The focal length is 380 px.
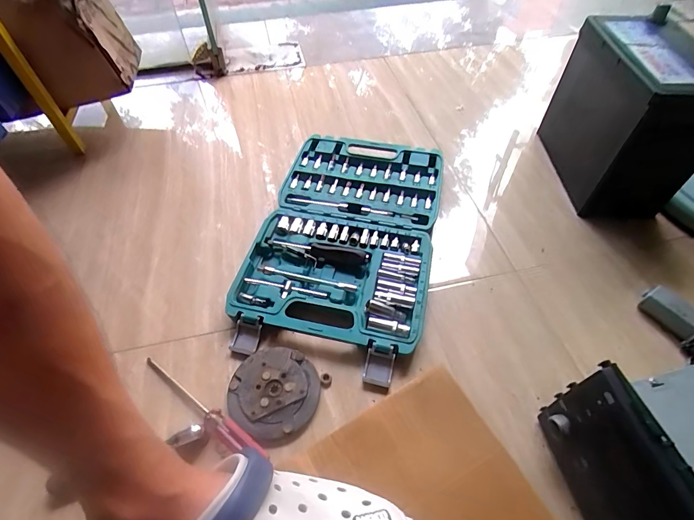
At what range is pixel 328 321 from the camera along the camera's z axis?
459 mm

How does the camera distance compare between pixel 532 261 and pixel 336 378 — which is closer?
pixel 336 378

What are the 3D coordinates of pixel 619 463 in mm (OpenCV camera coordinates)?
(220, 165, 309)

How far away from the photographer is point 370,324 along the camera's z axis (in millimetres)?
456

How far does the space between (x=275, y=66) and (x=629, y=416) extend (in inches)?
34.55

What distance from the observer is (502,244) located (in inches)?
22.72

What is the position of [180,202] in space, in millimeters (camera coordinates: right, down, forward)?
(-279, -97, 633)

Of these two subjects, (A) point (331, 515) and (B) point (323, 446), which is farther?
(B) point (323, 446)

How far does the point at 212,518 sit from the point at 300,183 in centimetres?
46.6

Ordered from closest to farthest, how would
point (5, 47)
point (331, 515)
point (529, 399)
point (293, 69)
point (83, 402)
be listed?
point (83, 402) < point (331, 515) < point (529, 399) < point (5, 47) < point (293, 69)

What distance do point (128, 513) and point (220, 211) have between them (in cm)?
44.5

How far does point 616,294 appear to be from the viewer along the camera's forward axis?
529 mm

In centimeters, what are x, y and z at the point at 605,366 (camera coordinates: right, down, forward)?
(22.5, 9.3, 33.4)

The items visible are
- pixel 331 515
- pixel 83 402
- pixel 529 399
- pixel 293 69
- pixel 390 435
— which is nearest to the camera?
pixel 83 402

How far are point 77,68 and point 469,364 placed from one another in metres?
0.741

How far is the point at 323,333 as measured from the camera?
1.484ft

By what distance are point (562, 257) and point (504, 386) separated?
0.224m

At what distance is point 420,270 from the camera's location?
505 mm

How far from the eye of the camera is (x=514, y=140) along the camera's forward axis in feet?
7.479

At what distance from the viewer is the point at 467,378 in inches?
17.94

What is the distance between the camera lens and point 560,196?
0.636 m

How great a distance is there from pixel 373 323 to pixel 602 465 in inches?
9.74

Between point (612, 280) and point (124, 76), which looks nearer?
point (612, 280)
